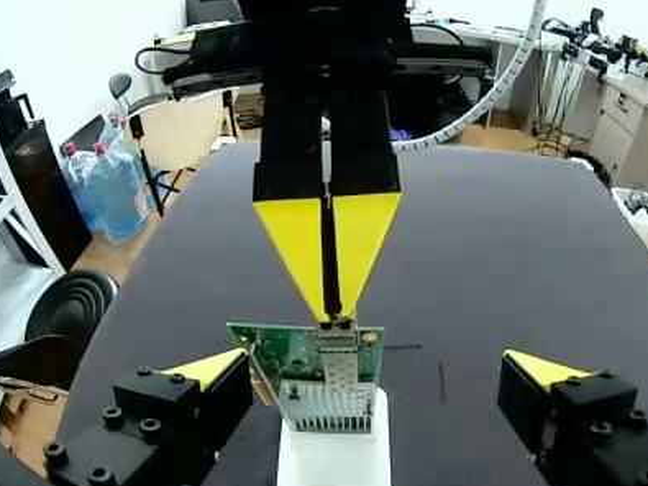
The surface at (437, 440) is at a depth of 22.1 cm.
The distance from the surface at (227, 61) to the surface at (437, 440) is 27.3 cm.
The depth gap between the surface at (410, 278) and the farther surface at (192, 2) is 200.1 cm.
